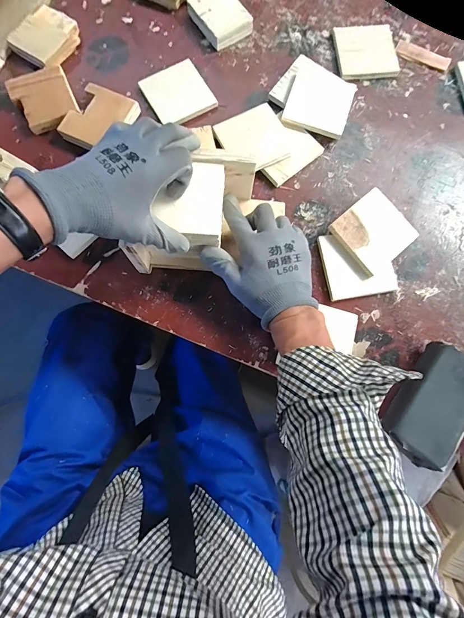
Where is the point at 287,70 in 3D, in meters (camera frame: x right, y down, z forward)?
(0.084, -0.362, 0.485)

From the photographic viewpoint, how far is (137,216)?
310 millimetres

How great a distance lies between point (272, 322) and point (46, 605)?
304 mm

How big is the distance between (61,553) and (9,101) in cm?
58.5

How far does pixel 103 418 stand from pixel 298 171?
1.610ft

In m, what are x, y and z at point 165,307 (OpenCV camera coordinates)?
(-0.089, -0.003, 0.422)

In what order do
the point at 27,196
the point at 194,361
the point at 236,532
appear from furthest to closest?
the point at 194,361
the point at 236,532
the point at 27,196

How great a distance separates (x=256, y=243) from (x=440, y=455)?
1.048ft

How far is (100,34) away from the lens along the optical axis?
0.511 metres

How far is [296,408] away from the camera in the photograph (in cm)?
29.2

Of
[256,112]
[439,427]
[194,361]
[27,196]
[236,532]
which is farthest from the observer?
[194,361]

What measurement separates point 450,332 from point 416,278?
0.084 m

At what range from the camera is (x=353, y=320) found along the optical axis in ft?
1.372

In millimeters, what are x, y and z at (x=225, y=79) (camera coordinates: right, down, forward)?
(-10, -358, 496)

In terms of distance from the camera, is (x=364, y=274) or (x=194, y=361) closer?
(x=364, y=274)

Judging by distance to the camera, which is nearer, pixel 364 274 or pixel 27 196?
pixel 27 196

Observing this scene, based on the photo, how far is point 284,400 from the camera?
1.002 feet

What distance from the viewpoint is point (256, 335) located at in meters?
0.420

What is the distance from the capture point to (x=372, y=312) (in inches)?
16.85

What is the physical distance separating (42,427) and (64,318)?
0.183 meters

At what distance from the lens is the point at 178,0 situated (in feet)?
1.669

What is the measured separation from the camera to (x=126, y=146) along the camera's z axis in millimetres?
304

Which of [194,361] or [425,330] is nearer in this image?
[425,330]
